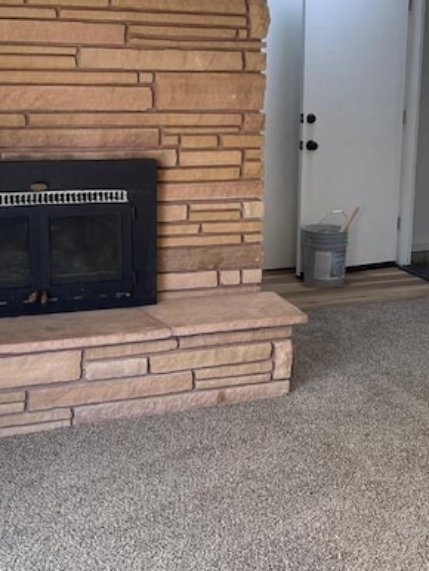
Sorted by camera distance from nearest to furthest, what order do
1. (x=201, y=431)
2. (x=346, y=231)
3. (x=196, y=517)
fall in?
(x=196, y=517) < (x=201, y=431) < (x=346, y=231)

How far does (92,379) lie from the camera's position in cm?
364

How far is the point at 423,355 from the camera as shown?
446 centimetres

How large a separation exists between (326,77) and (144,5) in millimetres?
2168

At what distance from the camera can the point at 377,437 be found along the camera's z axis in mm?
3531

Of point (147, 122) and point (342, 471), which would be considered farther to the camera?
point (147, 122)

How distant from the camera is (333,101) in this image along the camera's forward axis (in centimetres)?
582

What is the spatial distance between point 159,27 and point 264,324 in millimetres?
1347

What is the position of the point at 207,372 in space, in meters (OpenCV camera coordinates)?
(-0.03, 0.36, 3.82)

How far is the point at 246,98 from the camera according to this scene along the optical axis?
13.4ft

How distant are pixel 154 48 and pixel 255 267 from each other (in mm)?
1095

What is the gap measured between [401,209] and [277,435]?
3.10 metres

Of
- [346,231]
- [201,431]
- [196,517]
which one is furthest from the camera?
[346,231]

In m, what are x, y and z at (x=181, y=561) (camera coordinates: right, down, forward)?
(-0.10, 0.82, 2.69)

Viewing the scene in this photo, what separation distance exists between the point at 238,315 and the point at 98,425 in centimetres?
73

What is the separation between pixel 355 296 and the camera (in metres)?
5.54

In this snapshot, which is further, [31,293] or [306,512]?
[31,293]

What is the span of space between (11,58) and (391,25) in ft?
9.83

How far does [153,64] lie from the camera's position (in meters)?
3.91

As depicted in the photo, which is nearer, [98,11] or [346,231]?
[98,11]

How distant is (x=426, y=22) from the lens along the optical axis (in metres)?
6.12

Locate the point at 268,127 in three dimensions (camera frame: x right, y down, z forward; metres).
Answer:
(0.35, -1.02, 5.87)

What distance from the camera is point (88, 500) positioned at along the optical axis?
121 inches
